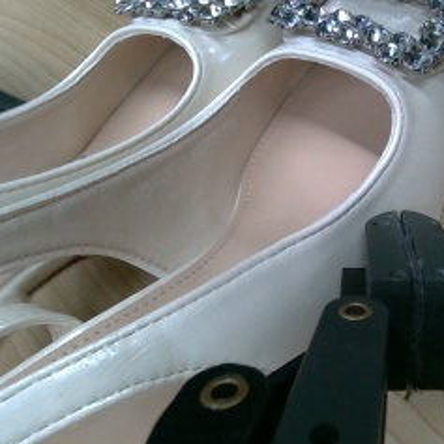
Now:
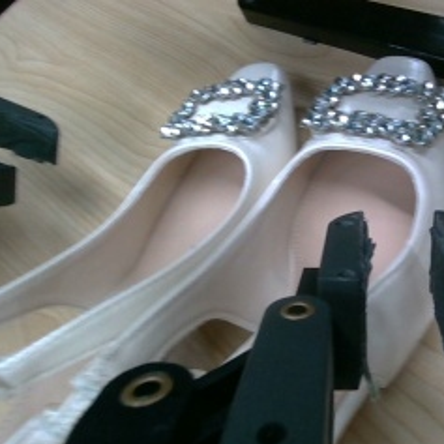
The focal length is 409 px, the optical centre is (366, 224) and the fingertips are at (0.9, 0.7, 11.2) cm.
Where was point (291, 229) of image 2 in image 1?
[248, 160]
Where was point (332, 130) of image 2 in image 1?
[303, 32]
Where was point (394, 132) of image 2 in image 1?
[382, 45]
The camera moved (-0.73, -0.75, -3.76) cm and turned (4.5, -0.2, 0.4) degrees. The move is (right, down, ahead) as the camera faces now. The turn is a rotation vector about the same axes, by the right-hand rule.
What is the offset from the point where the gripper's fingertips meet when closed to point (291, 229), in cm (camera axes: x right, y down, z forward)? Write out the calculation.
In image 1: (248, 160)
Lens distortion: small
Without the rotation = (248, 160) rotated by (-4.5, 0.2, -0.4) degrees = (250, 193)
Disparity in x = 250 - 291 = -41 px
Pixels from centre = 250 - 366 = -116 px
Depth = (focal length × move right - pixels from centre × move ahead) / disparity = (409 × (-0.73) - (-116) × (-3.76)) / (-41) = (-298.57 - 436.16) / (-41) = -734.73 / (-41) = 17.9 cm
Right of the camera = (x - centre x) × depth / focal length = (291 - 366) × 17.9 / 409 = -3.3 cm
Down from the camera = (y - centre y) × depth / focal length = (229 - 224) × 17.9 / 409 = 0.2 cm
From the fingertips = (right, down, depth) - fingertips = (-3.3, 0.2, 17.9) - (0.9, 0.7, 11.2) = (-4.2, -0.5, 6.7) cm
Between the fingers? no
